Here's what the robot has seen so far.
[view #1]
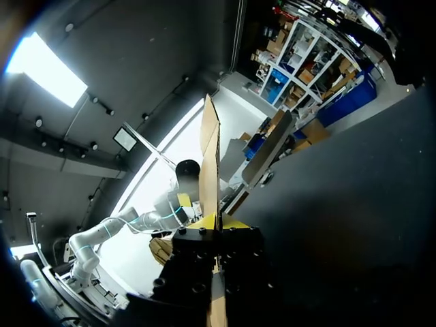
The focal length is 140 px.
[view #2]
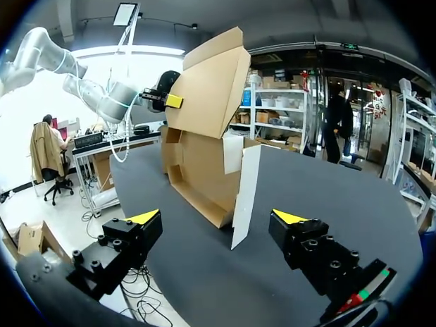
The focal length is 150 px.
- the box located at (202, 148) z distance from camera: 0.3 metres
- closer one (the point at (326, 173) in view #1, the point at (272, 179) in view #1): the point at (326, 173) in view #1
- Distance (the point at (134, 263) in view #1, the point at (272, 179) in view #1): 4.3 metres
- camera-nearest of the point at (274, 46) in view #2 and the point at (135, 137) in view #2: the point at (135, 137) in view #2
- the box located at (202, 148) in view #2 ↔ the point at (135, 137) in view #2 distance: 1.3 metres
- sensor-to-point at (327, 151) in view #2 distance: 1.1 metres
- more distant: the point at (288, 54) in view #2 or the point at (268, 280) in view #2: the point at (288, 54) in view #2
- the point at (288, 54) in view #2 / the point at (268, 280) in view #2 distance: 4.6 metres
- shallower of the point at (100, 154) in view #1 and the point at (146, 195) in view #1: the point at (100, 154) in view #1
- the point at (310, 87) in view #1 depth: 2.0 metres
